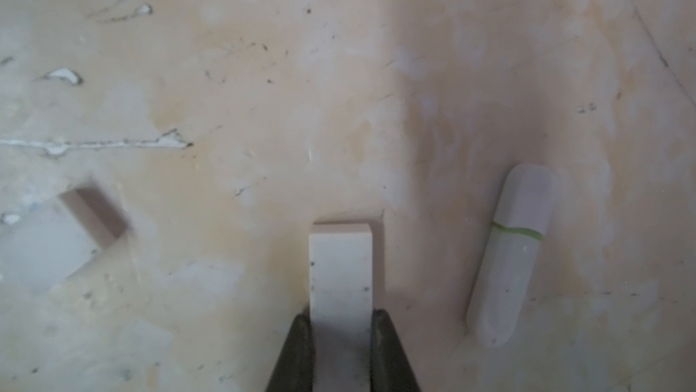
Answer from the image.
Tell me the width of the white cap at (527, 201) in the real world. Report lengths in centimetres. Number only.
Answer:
2
